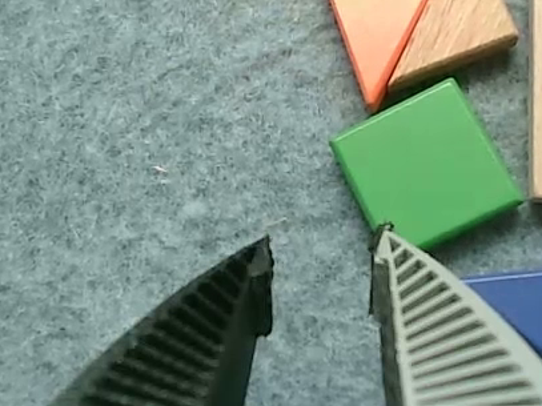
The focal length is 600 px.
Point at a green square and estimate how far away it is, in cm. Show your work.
Position in the image: (425, 171)
Edges: (359, 203), (489, 138)
Span in the image = sqrt((489 - 359)^2 + (203 - 138)^2) = 145 px
True span: about 3.5 cm
Depth = focal length * true span / span in the image = 600 * 3.5 / 145 = 14.5 cm
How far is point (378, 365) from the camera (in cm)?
14.7
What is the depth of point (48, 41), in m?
0.19
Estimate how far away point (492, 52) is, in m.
0.15
